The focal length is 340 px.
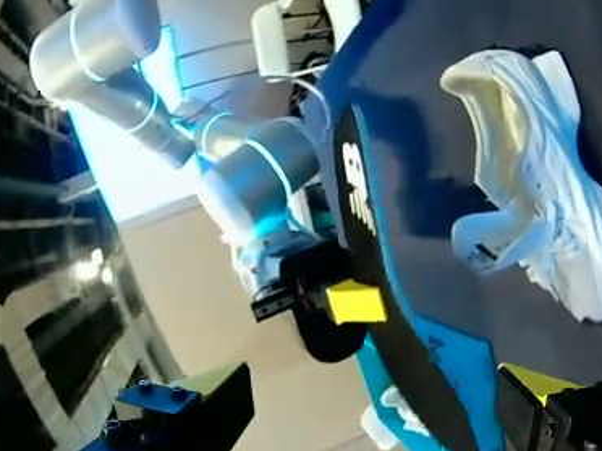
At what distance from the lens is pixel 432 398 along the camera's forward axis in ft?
0.585

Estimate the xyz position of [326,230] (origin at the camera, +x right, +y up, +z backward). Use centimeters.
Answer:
(14.3, -2.8, -196.3)

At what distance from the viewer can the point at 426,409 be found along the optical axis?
195 millimetres

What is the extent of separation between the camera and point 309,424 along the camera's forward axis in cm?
237.4

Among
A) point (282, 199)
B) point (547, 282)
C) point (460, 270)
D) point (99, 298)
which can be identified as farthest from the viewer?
point (99, 298)

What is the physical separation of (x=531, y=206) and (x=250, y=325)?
2.554 m

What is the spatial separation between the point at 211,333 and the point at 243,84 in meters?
1.825

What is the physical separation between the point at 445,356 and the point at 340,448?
221.1 centimetres

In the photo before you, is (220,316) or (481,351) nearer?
(481,351)

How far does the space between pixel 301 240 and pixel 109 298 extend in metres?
6.935

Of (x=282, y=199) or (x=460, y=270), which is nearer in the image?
(x=282, y=199)

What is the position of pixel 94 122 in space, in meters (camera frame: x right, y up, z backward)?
(-1.154, 0.556, -1.564)

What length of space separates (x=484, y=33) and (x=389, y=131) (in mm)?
309

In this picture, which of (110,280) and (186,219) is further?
(110,280)

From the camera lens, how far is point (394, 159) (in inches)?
25.03

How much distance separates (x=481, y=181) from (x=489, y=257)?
79mm

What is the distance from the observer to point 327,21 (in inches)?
73.42

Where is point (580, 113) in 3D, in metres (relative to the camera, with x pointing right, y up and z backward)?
(0.260, 0.115, -0.235)

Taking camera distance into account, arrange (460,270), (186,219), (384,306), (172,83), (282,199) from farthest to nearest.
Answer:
(186,219) > (172,83) > (460,270) > (282,199) > (384,306)

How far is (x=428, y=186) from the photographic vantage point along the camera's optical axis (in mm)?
548

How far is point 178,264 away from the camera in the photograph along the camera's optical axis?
2.386 m

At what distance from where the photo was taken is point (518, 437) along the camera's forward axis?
0.212 feet

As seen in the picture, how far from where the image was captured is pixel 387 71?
0.558 metres
